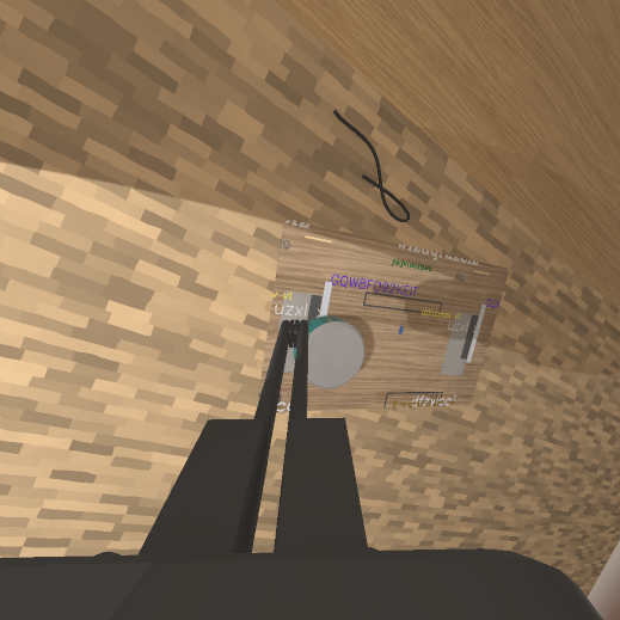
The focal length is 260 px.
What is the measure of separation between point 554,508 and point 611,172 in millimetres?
2009

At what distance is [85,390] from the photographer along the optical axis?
0.271 metres

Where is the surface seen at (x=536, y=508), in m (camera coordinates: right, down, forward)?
(0.527, 0.458, 0.612)

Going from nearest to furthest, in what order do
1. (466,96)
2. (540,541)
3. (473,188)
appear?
(473,188) → (540,541) → (466,96)

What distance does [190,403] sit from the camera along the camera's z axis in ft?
1.007

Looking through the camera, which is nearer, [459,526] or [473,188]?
[473,188]

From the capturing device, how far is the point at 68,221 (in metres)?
0.237

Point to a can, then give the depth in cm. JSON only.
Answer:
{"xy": [332, 351], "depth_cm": 30.8}

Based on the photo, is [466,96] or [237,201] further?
[466,96]

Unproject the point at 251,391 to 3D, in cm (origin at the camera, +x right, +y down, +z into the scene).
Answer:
(-7.1, 9.9, 32.7)

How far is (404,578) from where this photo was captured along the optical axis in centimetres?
2.9

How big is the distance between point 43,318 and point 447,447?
58.2cm

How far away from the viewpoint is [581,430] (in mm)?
598

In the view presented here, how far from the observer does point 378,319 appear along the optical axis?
14.15 inches

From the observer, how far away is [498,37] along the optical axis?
113.1cm

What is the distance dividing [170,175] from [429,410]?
47.4 centimetres

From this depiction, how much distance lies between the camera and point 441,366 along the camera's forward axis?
1.364 ft

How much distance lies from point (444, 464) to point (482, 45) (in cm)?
164.4
